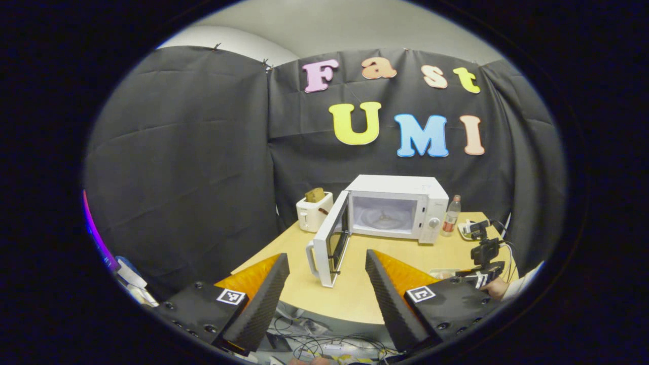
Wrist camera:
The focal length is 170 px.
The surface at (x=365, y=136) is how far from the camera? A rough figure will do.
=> Approximately 1037mm
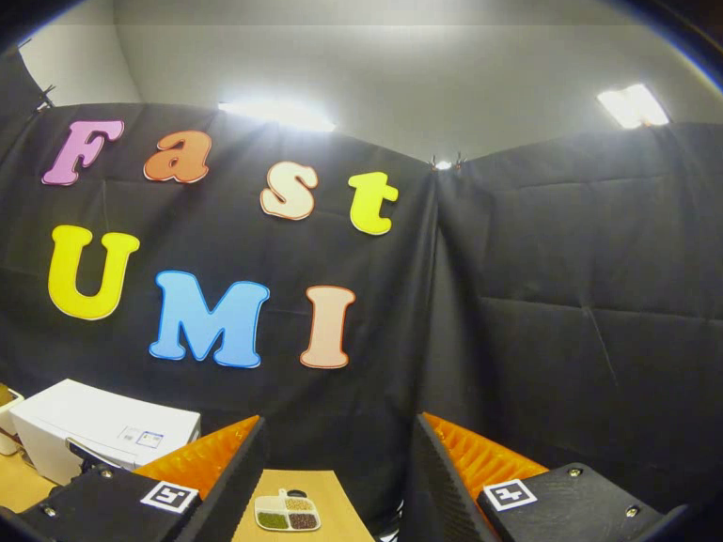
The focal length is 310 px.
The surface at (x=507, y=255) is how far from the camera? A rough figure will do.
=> Approximately 794mm
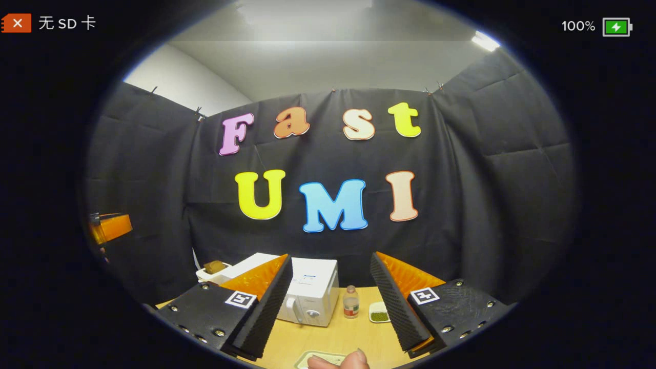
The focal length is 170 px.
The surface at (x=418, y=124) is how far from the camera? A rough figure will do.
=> Approximately 796mm
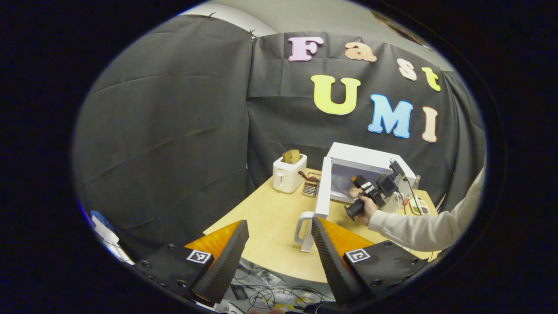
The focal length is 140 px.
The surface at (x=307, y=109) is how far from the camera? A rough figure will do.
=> Approximately 954mm
